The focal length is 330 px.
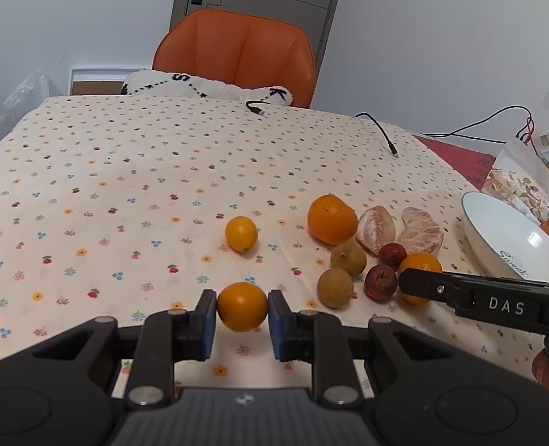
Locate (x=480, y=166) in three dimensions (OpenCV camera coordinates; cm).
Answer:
(49.8, -13.2, 68.2)

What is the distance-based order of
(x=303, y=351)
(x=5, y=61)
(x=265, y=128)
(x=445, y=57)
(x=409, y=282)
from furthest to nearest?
(x=5, y=61), (x=445, y=57), (x=265, y=128), (x=409, y=282), (x=303, y=351)

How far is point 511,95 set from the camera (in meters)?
0.81

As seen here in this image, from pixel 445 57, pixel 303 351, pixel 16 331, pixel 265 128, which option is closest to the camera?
pixel 303 351

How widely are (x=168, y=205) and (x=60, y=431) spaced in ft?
0.79

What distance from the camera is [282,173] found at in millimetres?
366

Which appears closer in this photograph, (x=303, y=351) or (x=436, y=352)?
(x=436, y=352)

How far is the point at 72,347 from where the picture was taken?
0.08m

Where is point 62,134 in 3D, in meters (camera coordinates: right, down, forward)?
(-0.249, -0.105, 0.327)

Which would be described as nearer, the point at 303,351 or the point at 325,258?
the point at 303,351

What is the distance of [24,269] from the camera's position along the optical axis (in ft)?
0.56

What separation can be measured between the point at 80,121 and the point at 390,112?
50.84 inches

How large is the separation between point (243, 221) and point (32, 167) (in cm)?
22.0

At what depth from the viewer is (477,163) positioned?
0.70 m

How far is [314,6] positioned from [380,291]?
6.047ft

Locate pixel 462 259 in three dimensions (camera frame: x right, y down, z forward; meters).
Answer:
(0.205, 0.040, 0.318)

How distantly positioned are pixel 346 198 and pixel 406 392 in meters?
0.31

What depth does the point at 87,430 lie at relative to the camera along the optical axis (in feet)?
0.14

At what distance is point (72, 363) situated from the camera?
0.06 metres

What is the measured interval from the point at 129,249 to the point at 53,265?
55 mm

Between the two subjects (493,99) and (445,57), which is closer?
(493,99)

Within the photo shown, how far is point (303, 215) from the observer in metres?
0.31

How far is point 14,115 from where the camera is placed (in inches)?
43.56
